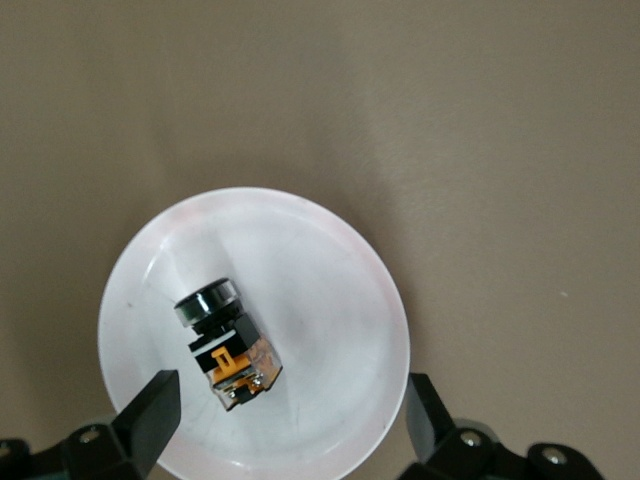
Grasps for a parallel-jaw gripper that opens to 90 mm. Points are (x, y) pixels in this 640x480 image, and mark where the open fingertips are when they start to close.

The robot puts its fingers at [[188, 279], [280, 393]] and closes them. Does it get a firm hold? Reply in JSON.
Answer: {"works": true}

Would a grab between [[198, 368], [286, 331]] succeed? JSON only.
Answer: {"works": true}

